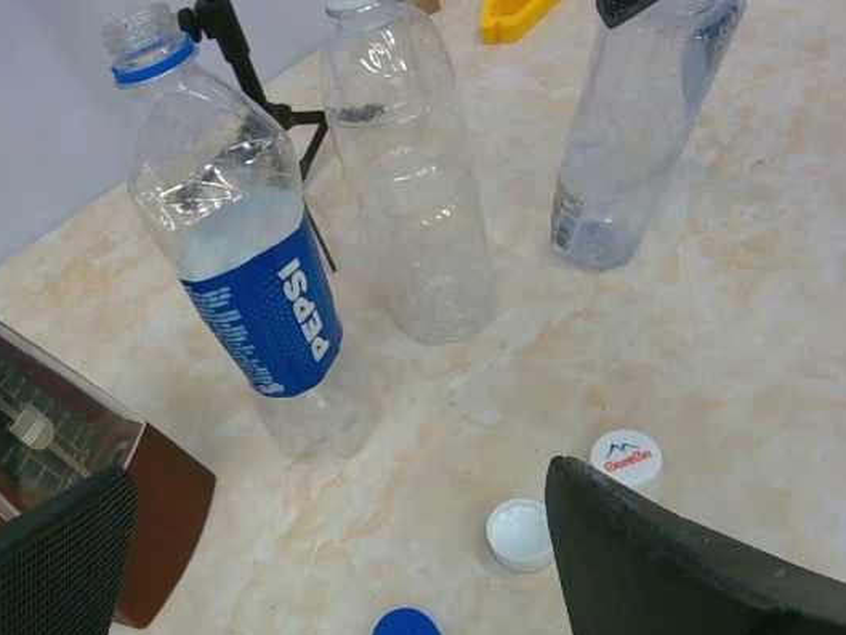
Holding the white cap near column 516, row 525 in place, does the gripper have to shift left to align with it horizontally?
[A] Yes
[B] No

[B] No

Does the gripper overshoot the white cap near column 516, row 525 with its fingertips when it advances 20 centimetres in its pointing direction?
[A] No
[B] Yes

[B] Yes

